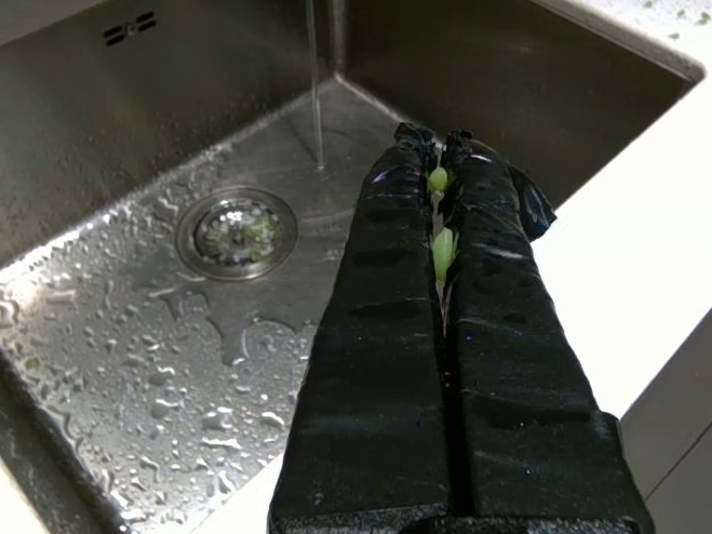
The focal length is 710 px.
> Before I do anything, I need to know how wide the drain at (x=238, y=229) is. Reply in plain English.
The drain at (x=238, y=229) is roughly 11.7 centimetres across.
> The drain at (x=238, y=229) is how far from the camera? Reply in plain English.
Looking through the camera, the drain at (x=238, y=229) is about 69.8 centimetres away.
